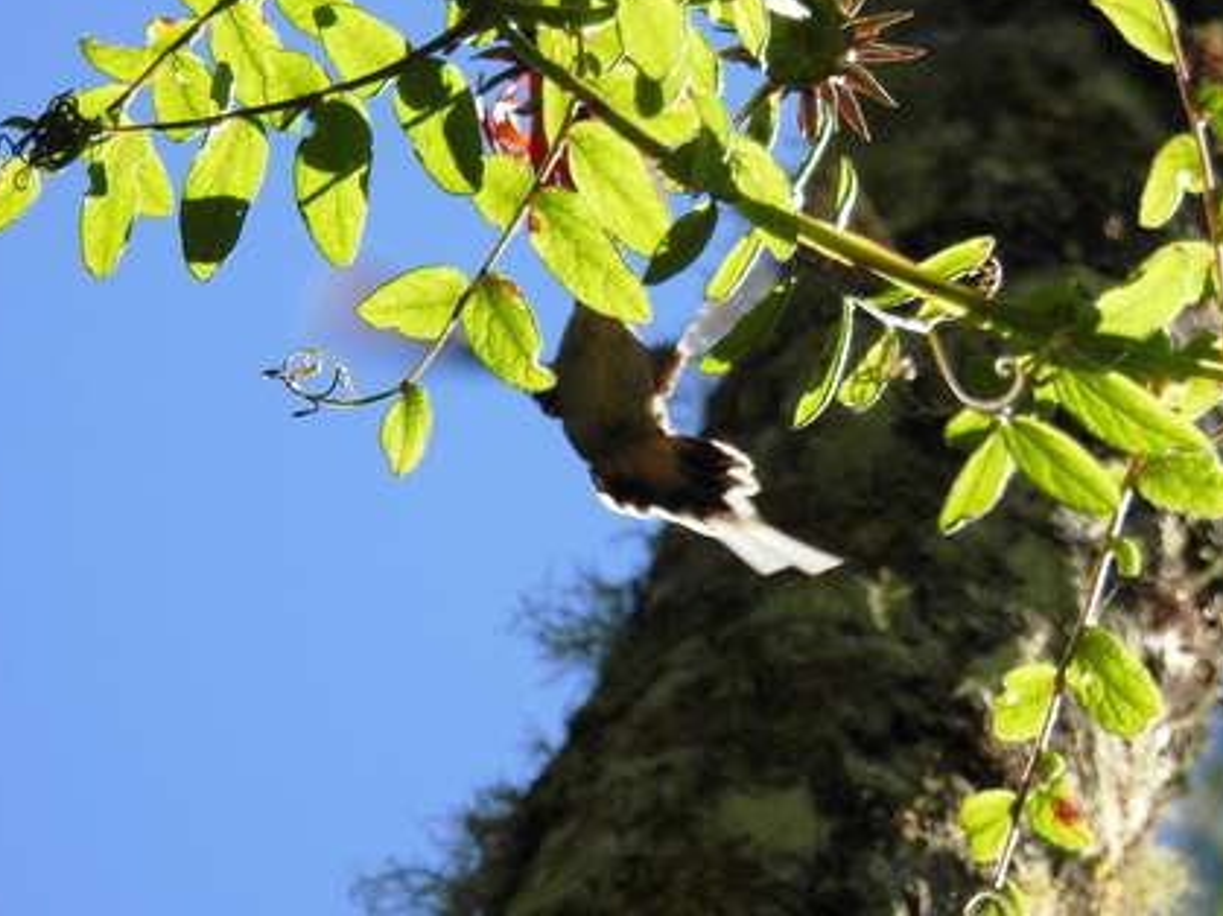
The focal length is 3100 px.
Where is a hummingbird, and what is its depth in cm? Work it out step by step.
Position in the image: (658, 453)
Opposite edges: (561, 342), (807, 573)
Size in the image = √((807 - 561)² + (573 - 342)²) = 337 px
True size ≈ 7.7 cm
Distance from the camera = focal length · true size / size in the image = 3100 · 7.7 / 337 = 70.8 cm
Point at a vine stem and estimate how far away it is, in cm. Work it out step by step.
Position in the image: (1063, 666)
Opposite edges: (993, 888), (1139, 459)
Size in the image = √((1139 - 993)² + (888 - 459)²) = 453 px
True size ≈ 9.7 cm
Distance from the camera = focal length · true size / size in the image = 3100 · 9.7 / 453 = 66.4 cm
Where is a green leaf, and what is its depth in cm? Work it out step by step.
Position in the image: (337, 176)
Opposite edges: (334, 264), (340, 97)
Size in the image = √((340 - 334)² + (264 - 97)²) = 167 px
True size ≈ 3.2 cm
Distance from the camera = focal length · true size / size in the image = 3100 · 3.2 / 167 = 59.4 cm
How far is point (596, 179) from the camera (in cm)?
59.3
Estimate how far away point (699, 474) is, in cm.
72.1
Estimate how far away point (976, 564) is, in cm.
94.4
